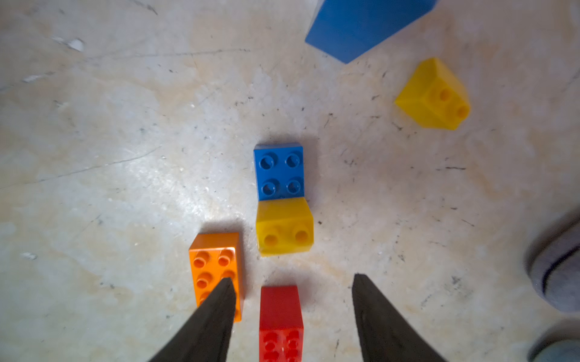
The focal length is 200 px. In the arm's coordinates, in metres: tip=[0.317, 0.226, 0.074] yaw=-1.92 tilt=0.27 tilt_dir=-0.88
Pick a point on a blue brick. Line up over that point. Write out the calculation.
Blue brick: at (278, 160)
Where the gripper would land: (281, 223)
Offset right in the picture ≈ -0.004 m
Offset up in the picture ≈ 0.051 m
Picture right, in the arm's axes = (cos(yaw), sin(yaw)) = (cos(-1.92), sin(-1.92)) = (-0.342, -0.940)
Picture up, in the arm's axes = (-sin(yaw), cos(yaw)) = (0.940, -0.342)
Move = offset right · picture right + offset up · picture up = -0.004 · (-0.342, -0.940) + 0.051 · (0.940, -0.342) = (0.049, -0.014) m
New position = tip + move = (0.317, 0.226) + (0.049, -0.014) = (0.366, 0.212) m
Distance to move = √(0.049² + (-0.014)²) = 0.051 m
Lined up already (within 0.02 m)? 0.051 ≥ 0.02, so no
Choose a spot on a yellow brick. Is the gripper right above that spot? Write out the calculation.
Yellow brick: at (285, 220)
Where the gripper would land: (281, 223)
Offset right in the picture ≈ -0.003 m
Offset up in the picture ≈ 0.025 m
Picture right, in the arm's axes = (cos(yaw), sin(yaw)) = (cos(-1.92), sin(-1.92)) = (-0.342, -0.940)
Picture up, in the arm's axes = (-sin(yaw), cos(yaw)) = (0.940, -0.342)
Move = offset right · picture right + offset up · picture up = -0.003 · (-0.342, -0.940) + 0.025 · (0.940, -0.342) = (0.025, -0.006) m
New position = tip + move = (0.317, 0.226) + (0.025, -0.006) = (0.342, 0.220) m
Distance to move = √(0.025² + (-0.006)²) = 0.026 m
Lined up (within 0.02 m)? 0.026 ≥ 0.02, so no
